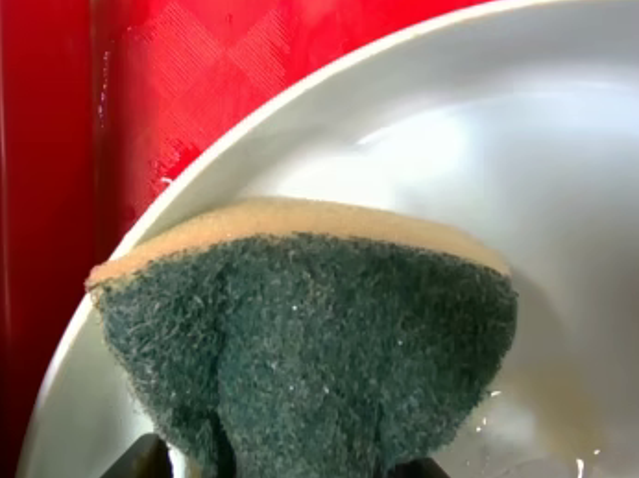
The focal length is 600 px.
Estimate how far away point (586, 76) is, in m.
0.103
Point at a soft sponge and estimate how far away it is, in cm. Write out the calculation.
Position in the image: (305, 346)
Edge pixels: (133, 391), (486, 391)
Apparent size = 486 - 133 = 353 px
Physical size ≈ 5.2 cm
Distance = focal length · physical size / apparent size = 600 · 5.2 / 353 = 8.8 cm
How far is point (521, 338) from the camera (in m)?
0.112
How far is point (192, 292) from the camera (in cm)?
8.3
